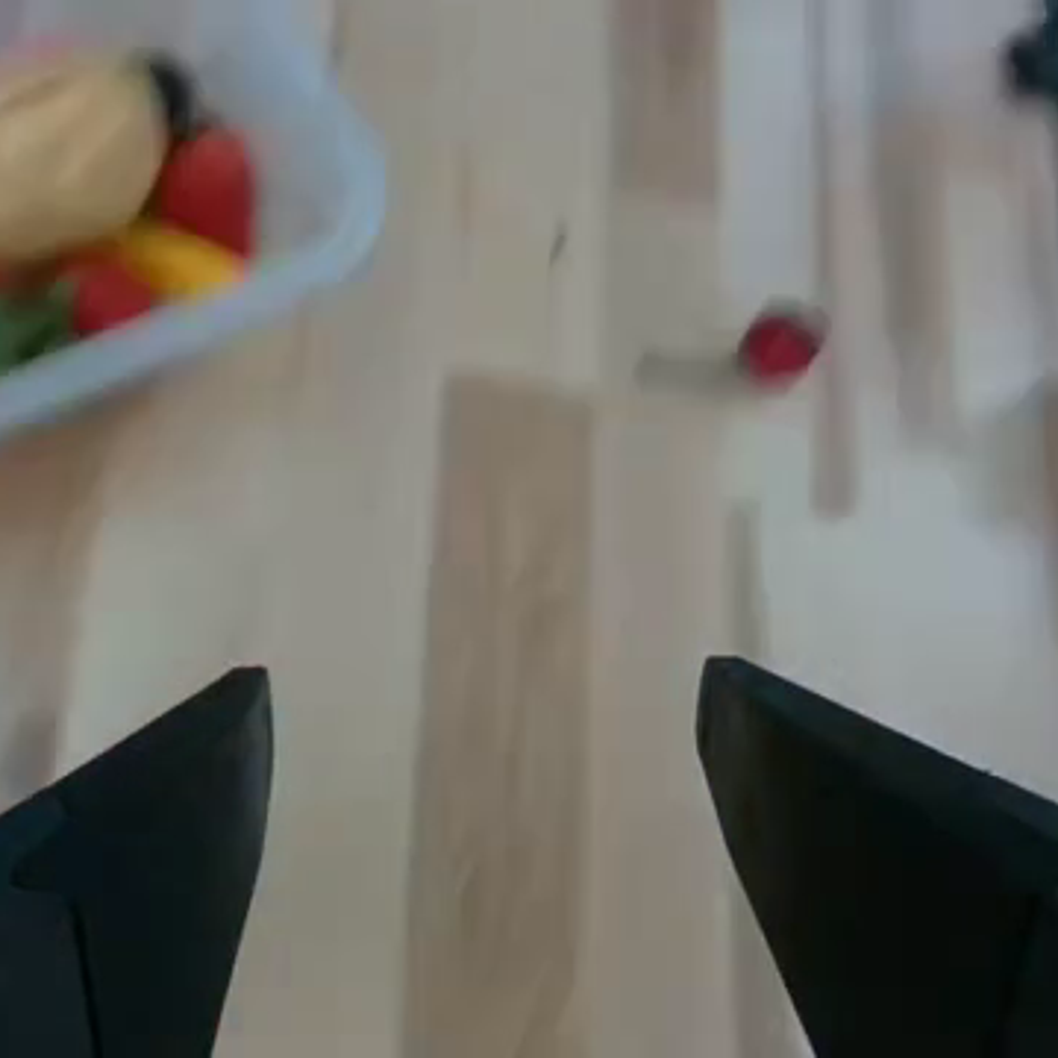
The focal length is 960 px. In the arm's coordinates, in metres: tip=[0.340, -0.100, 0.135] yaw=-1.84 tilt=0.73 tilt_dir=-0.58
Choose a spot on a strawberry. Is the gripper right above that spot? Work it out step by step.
Strawberry: at (204, 186)
Going straight down, the gripper lands at: (288, 793)
Offset right in the image ≈ -0.033 m
Offset up in the image ≈ 0.147 m
Image right, in the arm's axes = (cos(yaw), sin(yaw)) = (cos(-1.84), sin(-1.84)) = (-0.266, -0.964)
Image up, in the arm's axes = (-sin(yaw), cos(yaw)) = (0.964, -0.266)
Move = offset right × image right + offset up × image up = -0.033 × (-0.266, -0.964) + 0.147 × (0.964, -0.266) = (0.150, -0.007) m
Goal = tip + move = (0.340, -0.100) + (0.150, -0.007) = (0.490, -0.107) m
Distance to move = √(0.150² + (-0.007)²) = 0.150 m
Lined up (within 0.02 m)? 0.150 ≥ 0.02, so no
